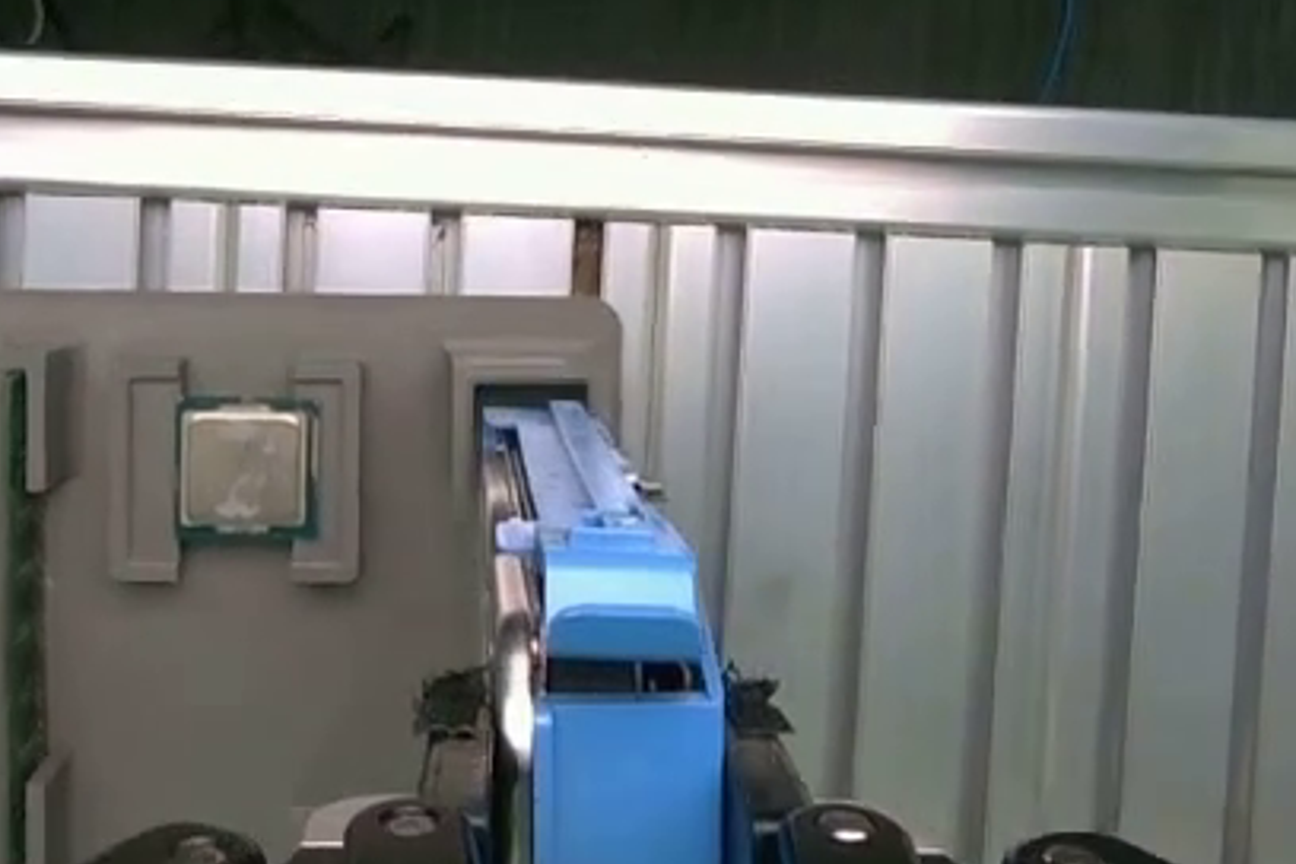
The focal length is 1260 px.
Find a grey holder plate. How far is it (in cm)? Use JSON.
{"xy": [341, 757], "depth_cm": 34.4}
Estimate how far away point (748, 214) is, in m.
0.354
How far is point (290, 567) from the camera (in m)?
0.332
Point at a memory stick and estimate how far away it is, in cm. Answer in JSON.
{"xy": [20, 582], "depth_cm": 32.2}
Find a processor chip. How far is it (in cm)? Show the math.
Pixel: (243, 468)
Edges: (176, 468), (316, 468)
Size in the image = 316 - 176 = 140 px
Physical size ≈ 3.7 cm
Distance = focal length × physical size / size in the image = 1260 × 3.7 / 140 = 33.3 cm
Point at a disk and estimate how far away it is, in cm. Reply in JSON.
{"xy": [621, 757], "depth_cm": 13.1}
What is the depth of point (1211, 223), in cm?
35.9
